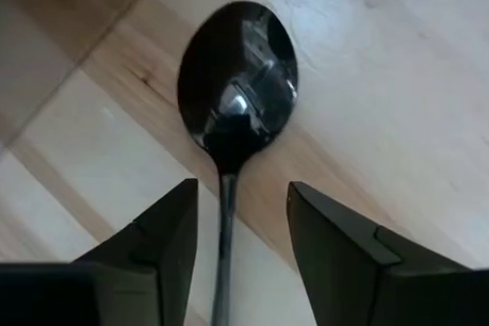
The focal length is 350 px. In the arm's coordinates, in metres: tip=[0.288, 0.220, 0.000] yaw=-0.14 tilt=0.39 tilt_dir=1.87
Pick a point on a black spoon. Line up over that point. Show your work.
Black spoon: at (238, 69)
Spot straight below the gripper: (248, 190)
Error right in the picture ≈ -0.003 m
Error up in the picture ≈ 0.040 m
Picture right, in the arm's axes = (cos(yaw), sin(yaw)) = (cos(-0.14), sin(-0.14)) = (0.990, -0.140)
Picture up, in the arm's axes = (-sin(yaw), cos(yaw)) = (0.140, 0.990)
Move = error right × picture right + error up × picture up = -0.003 × (0.990, -0.140) + 0.040 × (0.140, 0.990) = (0.003, 0.040) m
Target = tip + move = (0.288, 0.220) + (0.003, 0.040) = (0.291, 0.260) m
Length of the move = √(0.003² + 0.040²) = 0.040 m
Lined up already (within 0.02 m)? 0.040 ≥ 0.02, so no
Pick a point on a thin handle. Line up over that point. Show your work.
Thin handle: at (225, 230)
Spot straight below the gripper: (248, 190)
Error right in the picture ≈ -0.007 m
Error up in the picture ≈ -0.014 m
Picture right, in the arm's axes = (cos(yaw), sin(yaw)) = (cos(-0.14), sin(-0.14)) = (0.990, -0.140)
Picture up, in the arm's axes = (-sin(yaw), cos(yaw)) = (0.140, 0.990)
Move = error right × picture right + error up × picture up = -0.007 × (0.990, -0.140) + (-0.014) × (0.140, 0.990) = (-0.009, -0.013) m
Target = tip + move = (0.288, 0.220) + (-0.009, -0.013) = (0.279, 0.207) m
Length of the move = √((-0.009)² + (-0.013)²) = 0.016 m
Lined up already (within 0.02 m)? 0.016 < 0.02, so yes
